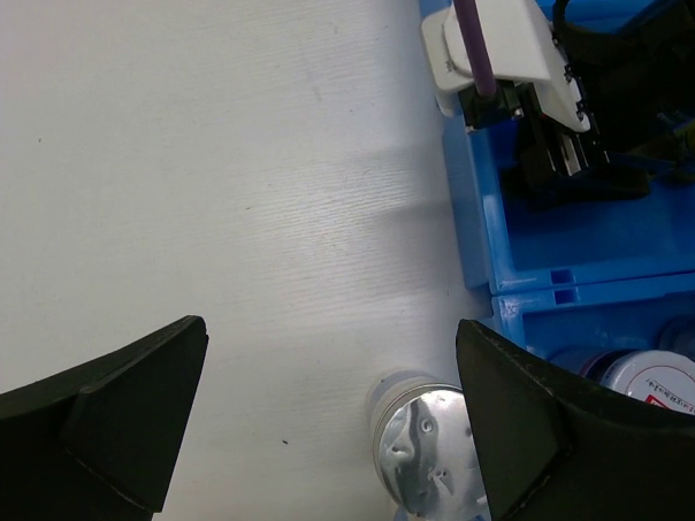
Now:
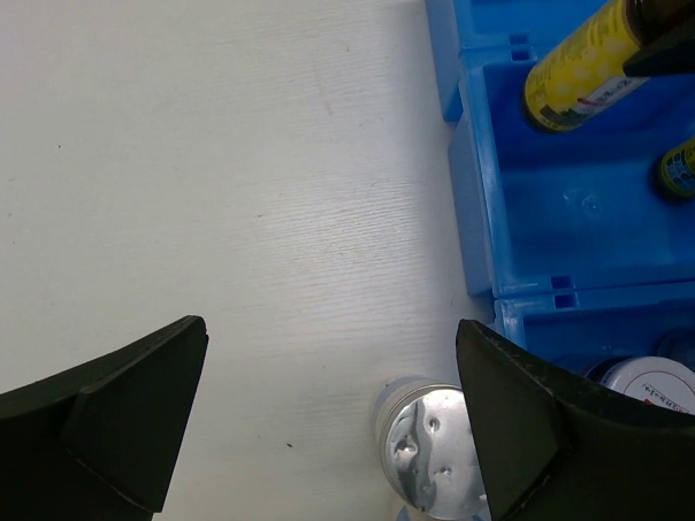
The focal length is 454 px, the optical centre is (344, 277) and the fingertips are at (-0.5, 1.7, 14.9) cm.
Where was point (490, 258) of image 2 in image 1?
[487, 254]
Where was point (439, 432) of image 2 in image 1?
[435, 434]
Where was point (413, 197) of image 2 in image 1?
[406, 185]
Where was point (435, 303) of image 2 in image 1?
[431, 294]
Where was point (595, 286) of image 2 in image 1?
[596, 281]
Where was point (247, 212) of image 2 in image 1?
[236, 204]
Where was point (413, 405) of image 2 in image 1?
[407, 407]
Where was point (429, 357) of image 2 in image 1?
[426, 349]
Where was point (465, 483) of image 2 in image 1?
[462, 487]
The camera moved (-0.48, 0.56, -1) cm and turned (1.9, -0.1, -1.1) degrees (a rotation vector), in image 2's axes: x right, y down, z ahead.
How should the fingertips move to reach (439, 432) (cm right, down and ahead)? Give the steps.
Same point in image 1: (435, 434)
Lens distortion: small
Without the rotation = (435, 434) rotated by (-1.9, 0.1, 1.1) degrees = (434, 453)
Shift in y = 453 - 432 = 21 px
Pixels from centre = 453 - 277 = 176 px
Depth = (focal length * move down - pixels from centre * move ahead) / shift = (454 * 0.56 - 176 * (-1)) / 21 = (254.24 - (-176)) / 21 = 430.24 / 21 = 20.5 cm
Right of the camera = (x - centre x) * depth / focal length = (439 - 344) * 20.5 / 454 = 4.3 cm
Down from the camera = (y - centre y) * depth / focal length = (432 - 277) * 20.5 / 454 = 7.0 cm
From the fingertips = (right, down, depth) - fingertips = (4.3, 7.0, 20.5) - (-0.5, 1.7, 14.9) = (4.8, 5.3, 5.6) cm
Between the fingers? no
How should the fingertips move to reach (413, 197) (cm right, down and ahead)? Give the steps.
Same point in image 1: (406, 185)
Lens distortion: small
Without the rotation = (406, 185) rotated by (-1.9, 0.1, 1.1) degrees = (408, 202)
Shift in x = 408 - 413 = -5 px, too small to triangulate
Depth by eye: about 37.2 cm
Right of the camera = (x - centre x) * depth / focal length = (413 - 344) * 37.2 / 454 = 5.7 cm
Down from the camera = (y - centre y) * depth / focal length = (197 - 277) * 37.2 / 454 = -6.6 cm
From the fingertips = (right, down, depth) - fingertips = (5.7, -6.6, 37.2) - (-0.5, 1.7, 14.9) = (6.2, -8.3, 22.3) cm
Between the fingers? no
